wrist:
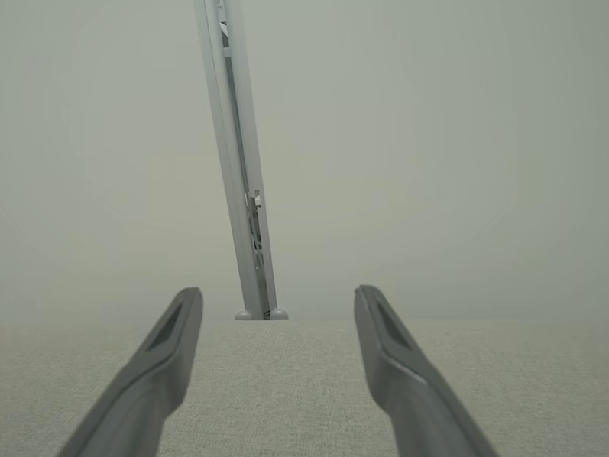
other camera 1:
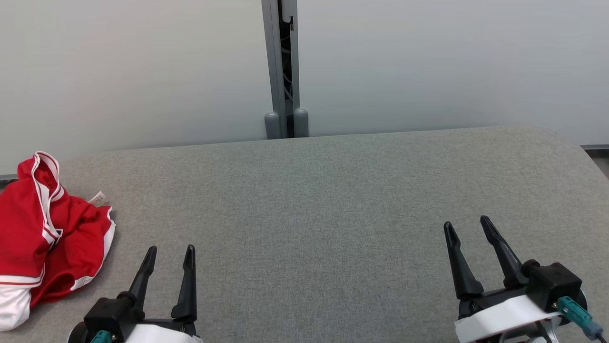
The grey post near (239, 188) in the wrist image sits 73.8 cm from the camera.
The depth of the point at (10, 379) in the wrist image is 38.5 cm.
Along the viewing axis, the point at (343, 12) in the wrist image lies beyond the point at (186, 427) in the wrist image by 34.1 cm.
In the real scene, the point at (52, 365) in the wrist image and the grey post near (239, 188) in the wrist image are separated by 44.0 cm, point to point.
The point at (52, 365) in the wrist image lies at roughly 41.3 cm from the camera.
